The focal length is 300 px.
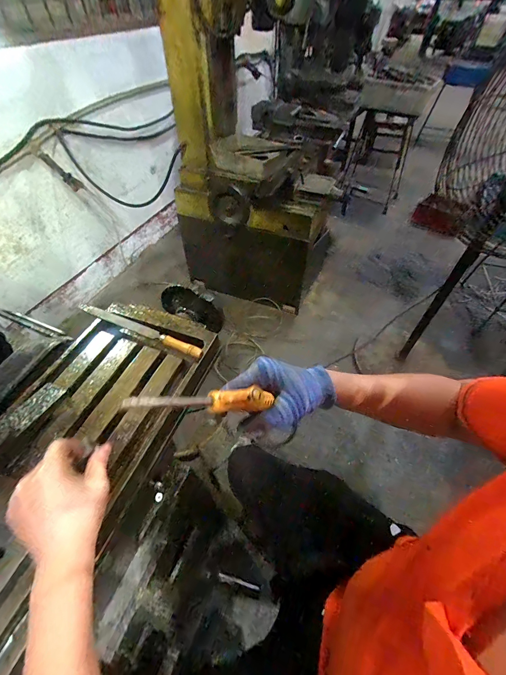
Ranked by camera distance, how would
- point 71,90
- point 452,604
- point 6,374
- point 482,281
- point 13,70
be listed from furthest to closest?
point 482,281, point 71,90, point 13,70, point 6,374, point 452,604

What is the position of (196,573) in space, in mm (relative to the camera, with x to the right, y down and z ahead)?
(-96, 398, 509)

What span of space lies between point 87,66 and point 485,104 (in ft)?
5.518

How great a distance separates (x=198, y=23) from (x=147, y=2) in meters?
0.816

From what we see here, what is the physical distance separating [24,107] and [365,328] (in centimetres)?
195.8

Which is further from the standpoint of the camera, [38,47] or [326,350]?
[326,350]

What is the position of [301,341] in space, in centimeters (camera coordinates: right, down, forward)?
(30.8, 2.6, 191.2)

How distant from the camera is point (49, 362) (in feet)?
1.721

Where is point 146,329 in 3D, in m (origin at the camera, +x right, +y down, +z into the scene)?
(-0.200, -0.015, 0.567)

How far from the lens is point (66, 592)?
233mm

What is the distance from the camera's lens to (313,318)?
1.869 meters

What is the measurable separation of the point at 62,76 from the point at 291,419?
6.174 feet

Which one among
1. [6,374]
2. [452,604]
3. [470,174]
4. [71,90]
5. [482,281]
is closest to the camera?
[452,604]

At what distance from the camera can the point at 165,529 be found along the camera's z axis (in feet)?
1.736

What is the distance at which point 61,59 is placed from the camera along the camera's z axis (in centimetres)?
133.4

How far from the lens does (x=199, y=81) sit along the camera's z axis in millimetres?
1203

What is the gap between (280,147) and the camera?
3.511 feet

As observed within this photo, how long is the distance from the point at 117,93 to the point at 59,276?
98.7 cm

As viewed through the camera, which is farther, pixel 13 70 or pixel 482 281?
pixel 482 281

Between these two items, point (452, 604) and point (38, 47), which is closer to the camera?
point (452, 604)

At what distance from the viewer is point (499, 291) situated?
6.241ft

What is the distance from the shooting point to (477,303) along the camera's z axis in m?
1.838

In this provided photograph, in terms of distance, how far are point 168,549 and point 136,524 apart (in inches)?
2.74
